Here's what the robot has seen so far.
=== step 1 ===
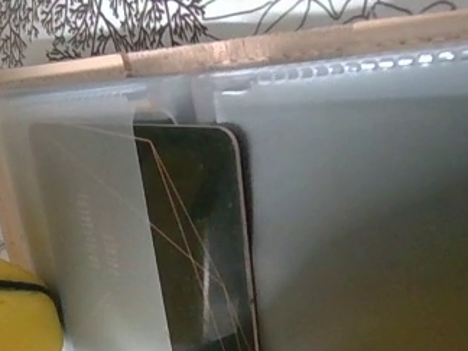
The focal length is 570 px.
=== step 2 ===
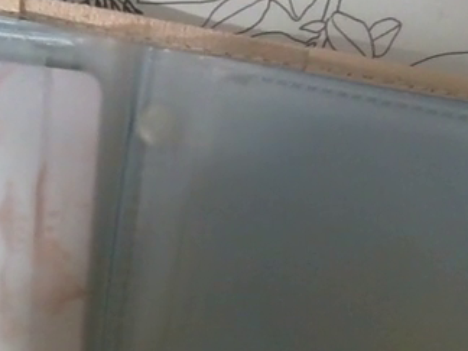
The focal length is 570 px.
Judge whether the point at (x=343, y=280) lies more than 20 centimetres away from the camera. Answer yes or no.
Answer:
No.
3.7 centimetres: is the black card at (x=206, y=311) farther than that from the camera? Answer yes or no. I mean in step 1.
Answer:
Yes.
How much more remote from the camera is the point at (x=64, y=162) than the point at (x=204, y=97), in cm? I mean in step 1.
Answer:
The gap is 2.5 centimetres.
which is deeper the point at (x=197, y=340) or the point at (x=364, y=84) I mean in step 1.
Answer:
The farther one is the point at (x=197, y=340).
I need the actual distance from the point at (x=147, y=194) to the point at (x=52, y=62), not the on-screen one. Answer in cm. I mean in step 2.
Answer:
Around 2.3 centimetres, point to point.
